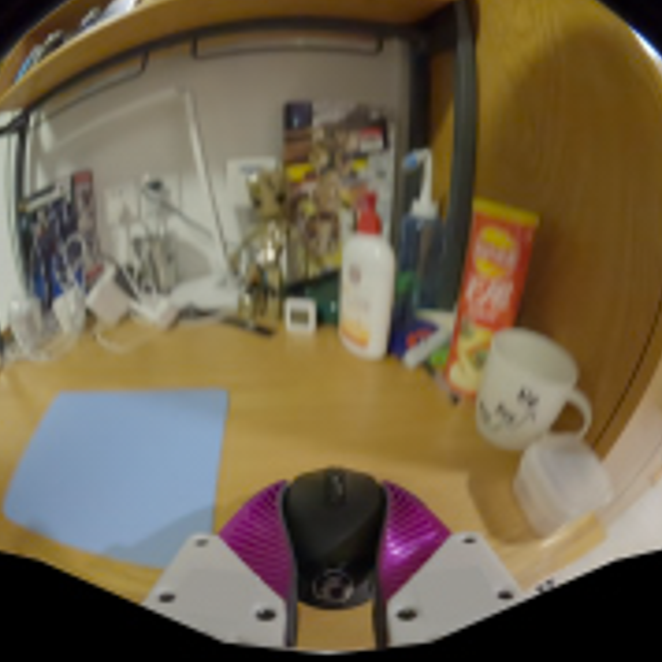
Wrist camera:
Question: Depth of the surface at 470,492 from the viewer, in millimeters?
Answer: It's 232 mm away.

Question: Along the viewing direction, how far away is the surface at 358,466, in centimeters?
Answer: About 26.2 cm.

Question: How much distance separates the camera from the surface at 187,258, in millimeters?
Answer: 607 mm or so.

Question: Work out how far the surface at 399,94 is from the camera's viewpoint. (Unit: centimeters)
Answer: Maybe 50.7 cm.

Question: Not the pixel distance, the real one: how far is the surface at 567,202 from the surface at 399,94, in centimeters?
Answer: Roughly 44.1 cm.

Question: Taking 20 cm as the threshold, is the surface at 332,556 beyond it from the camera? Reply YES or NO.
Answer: NO

